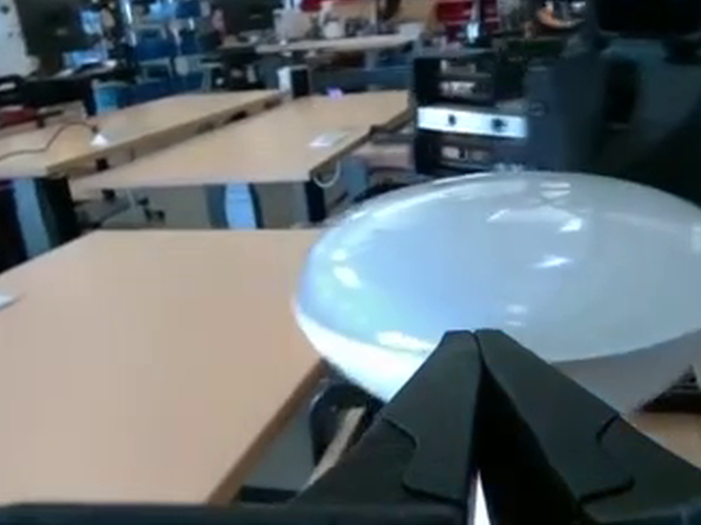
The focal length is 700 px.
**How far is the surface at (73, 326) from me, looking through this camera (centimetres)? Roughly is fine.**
103 cm

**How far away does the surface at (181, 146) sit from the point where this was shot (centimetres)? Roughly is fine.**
259 cm

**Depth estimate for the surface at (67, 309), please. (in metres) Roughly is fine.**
1.11 m

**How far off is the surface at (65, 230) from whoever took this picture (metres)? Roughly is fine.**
2.55 m

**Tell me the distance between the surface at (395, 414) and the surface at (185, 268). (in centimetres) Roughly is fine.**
118 cm

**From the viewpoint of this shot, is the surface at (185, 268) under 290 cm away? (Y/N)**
Y

